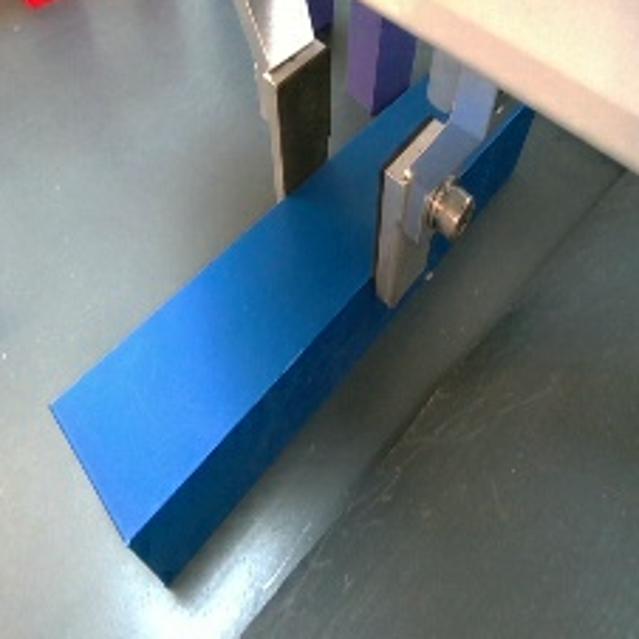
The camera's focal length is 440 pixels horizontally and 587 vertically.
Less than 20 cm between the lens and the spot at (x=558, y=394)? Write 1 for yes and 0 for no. 1
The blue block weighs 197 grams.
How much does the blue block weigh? The blue block weighs 197 grams.
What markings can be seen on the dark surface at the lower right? Light scratches and scuffs
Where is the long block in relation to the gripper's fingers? The long block is between the two gripper fingers.
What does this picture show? A robot gripper's metal fingers are on either side of a long blue block on a dark grey surface, with purple objects behind it.
